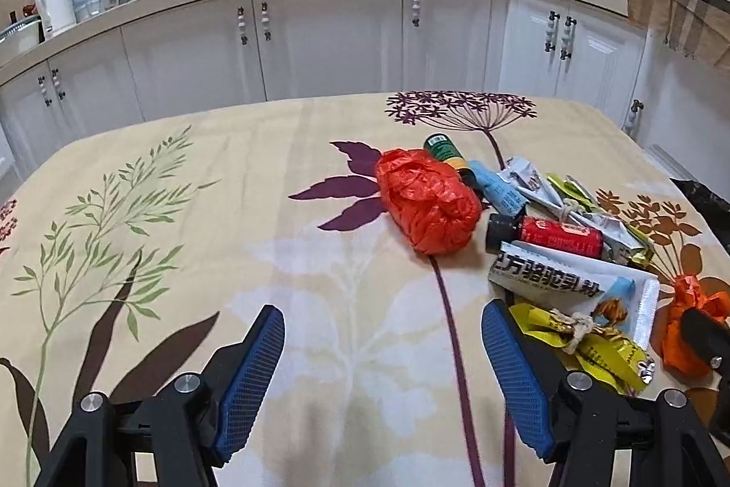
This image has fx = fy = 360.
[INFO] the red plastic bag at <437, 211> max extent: 6.7 cm.
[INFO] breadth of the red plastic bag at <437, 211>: 4.4 cm.
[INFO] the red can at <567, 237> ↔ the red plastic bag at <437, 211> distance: 7.8 cm.
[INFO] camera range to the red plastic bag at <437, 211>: 18.6 cm.
